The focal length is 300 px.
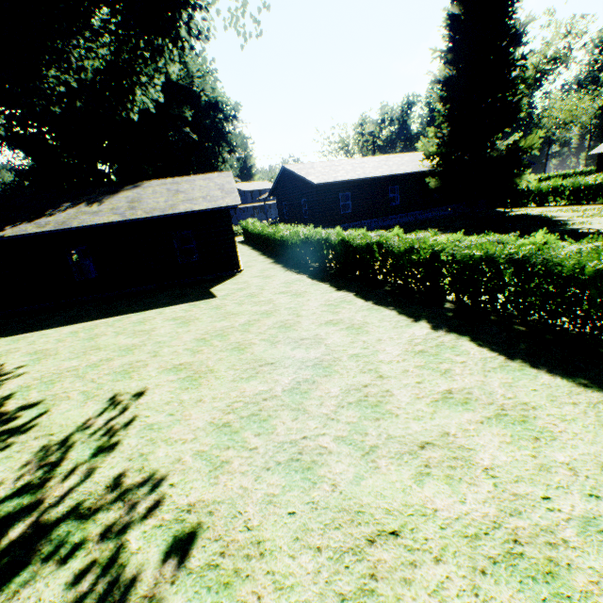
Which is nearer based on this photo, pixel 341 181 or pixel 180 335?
pixel 180 335

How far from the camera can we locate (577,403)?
4219 millimetres

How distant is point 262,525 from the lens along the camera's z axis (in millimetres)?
3195

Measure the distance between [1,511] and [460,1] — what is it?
33.3m

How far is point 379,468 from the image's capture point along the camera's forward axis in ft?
12.0

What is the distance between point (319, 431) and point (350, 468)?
781 millimetres

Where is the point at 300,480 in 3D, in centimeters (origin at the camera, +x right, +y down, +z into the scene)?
(-2, 217, 366)

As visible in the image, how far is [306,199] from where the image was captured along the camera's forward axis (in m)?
25.9

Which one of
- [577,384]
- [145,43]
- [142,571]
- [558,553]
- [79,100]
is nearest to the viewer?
[558,553]

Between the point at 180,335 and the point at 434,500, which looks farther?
the point at 180,335

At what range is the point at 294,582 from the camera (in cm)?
267

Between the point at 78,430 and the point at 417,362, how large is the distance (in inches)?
244

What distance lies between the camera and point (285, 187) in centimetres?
2981

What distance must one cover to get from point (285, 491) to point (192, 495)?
114 cm

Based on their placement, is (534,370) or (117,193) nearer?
(534,370)

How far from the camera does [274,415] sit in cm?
488

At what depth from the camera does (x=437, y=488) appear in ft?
10.9

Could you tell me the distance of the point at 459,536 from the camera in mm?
2840

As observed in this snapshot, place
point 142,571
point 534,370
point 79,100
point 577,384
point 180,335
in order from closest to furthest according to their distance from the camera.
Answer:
point 142,571
point 577,384
point 534,370
point 180,335
point 79,100

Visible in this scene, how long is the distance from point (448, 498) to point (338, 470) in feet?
3.97

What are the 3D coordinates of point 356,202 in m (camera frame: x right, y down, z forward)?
(4.67, -8.43, 25.56)

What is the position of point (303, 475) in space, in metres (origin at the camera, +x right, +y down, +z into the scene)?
(0.03, 2.14, 3.71)

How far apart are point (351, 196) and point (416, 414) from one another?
23432 mm
